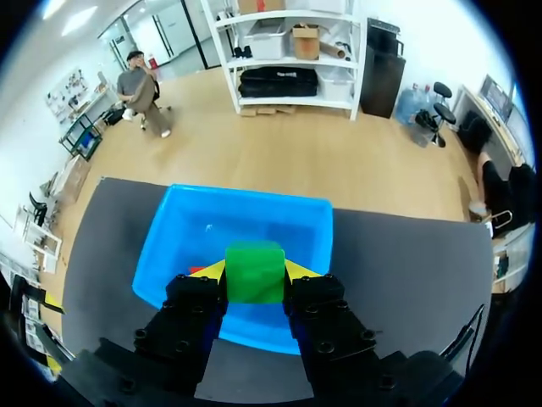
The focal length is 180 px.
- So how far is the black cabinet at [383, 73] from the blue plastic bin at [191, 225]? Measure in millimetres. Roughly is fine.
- around 1730 millimeters
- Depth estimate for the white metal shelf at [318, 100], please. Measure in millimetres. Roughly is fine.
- around 1354 millimeters
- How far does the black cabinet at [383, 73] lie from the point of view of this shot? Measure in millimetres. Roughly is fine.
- around 972 millimeters
